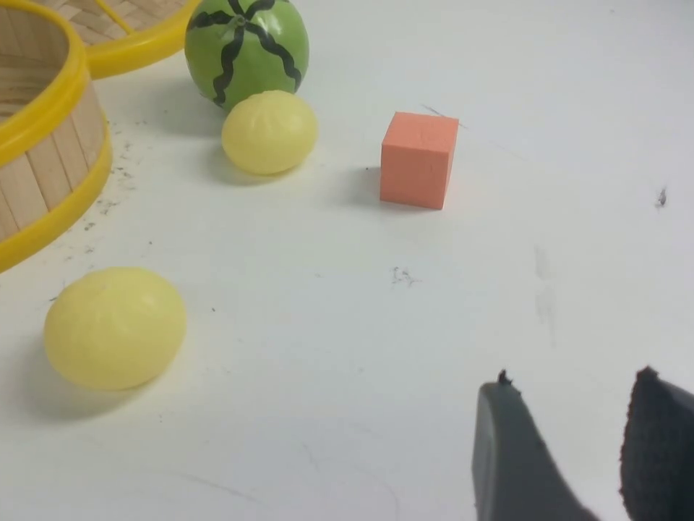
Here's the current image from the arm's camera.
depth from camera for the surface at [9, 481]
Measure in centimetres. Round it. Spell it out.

Twenty-three centimetres.

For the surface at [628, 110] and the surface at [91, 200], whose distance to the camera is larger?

The surface at [628, 110].

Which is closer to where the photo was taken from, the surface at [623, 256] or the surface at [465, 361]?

The surface at [465, 361].

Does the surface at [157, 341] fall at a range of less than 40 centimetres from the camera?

Yes.

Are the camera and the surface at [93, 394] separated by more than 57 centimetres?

No.

